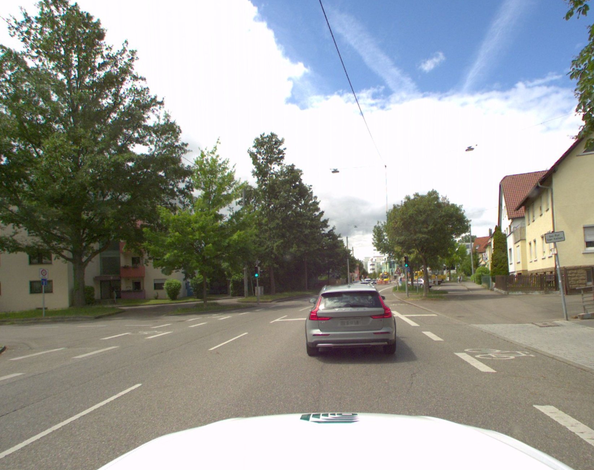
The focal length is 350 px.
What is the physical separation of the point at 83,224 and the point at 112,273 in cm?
1532

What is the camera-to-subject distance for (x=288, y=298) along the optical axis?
3650cm

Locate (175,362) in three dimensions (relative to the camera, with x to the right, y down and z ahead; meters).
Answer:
(-2.57, 2.70, 7.46)

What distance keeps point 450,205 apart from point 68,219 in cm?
2608

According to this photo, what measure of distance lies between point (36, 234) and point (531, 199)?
40.2 m

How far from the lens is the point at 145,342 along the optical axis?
11068 mm

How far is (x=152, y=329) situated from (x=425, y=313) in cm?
1161

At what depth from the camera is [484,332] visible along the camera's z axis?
926 cm

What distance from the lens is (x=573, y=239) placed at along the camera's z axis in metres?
20.7

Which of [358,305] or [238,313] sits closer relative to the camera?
[358,305]

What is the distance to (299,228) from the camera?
36.4 meters

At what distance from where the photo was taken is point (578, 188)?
20972mm

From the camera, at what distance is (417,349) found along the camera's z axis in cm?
715

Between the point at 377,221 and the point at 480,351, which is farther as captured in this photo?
the point at 377,221

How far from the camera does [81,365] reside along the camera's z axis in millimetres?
7961

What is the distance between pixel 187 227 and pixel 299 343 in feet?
59.3

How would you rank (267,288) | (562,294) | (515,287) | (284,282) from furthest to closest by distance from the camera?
(284,282) > (267,288) > (515,287) > (562,294)

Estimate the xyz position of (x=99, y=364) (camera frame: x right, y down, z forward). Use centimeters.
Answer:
(-436, 288, 788)

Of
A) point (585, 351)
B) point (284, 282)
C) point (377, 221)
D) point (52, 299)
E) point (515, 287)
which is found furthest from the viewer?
point (284, 282)

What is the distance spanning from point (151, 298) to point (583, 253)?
133 ft

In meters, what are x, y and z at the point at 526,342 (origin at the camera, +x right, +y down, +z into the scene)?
(5.43, 2.48, 7.59)

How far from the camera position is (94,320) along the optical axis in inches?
830

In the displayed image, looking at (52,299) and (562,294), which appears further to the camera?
(52,299)
